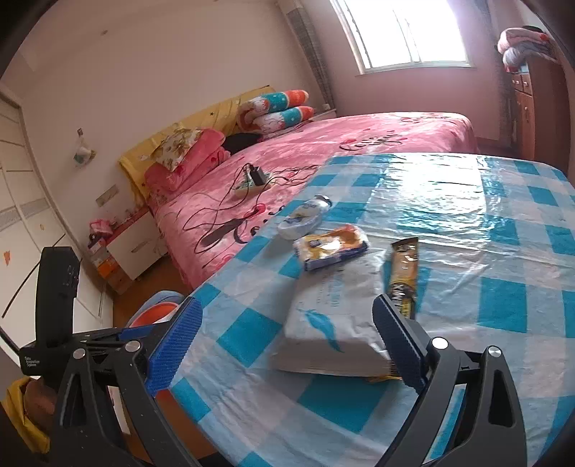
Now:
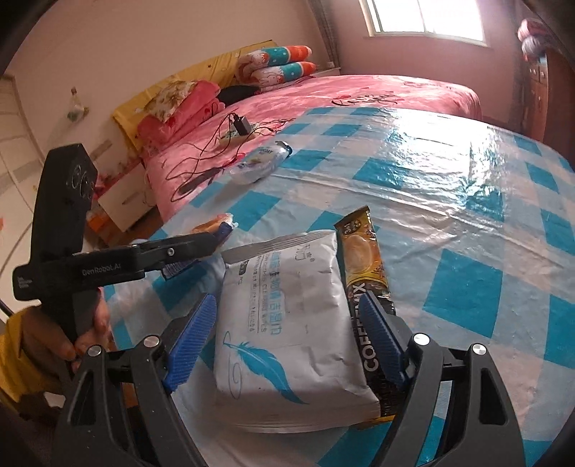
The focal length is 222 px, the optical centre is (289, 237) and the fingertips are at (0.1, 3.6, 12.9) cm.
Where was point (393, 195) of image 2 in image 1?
[435, 240]
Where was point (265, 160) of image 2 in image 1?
[310, 214]
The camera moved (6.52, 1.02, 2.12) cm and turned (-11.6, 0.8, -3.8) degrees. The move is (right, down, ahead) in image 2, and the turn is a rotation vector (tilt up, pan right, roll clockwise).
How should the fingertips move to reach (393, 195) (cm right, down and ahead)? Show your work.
In image 1: (435, 240)
Lens distortion: too large to triangulate
Depth by eye ≈ 19.5 cm
Right of the camera ≈ 10.0 cm
Down from the camera ≈ -4.0 cm
From the fingertips = (right, down, depth) − fingertips = (10.0, -4.0, 19.5) − (0.1, 3.6, 12.9) = (9.9, -7.6, 6.6) cm
Between the fingers? no
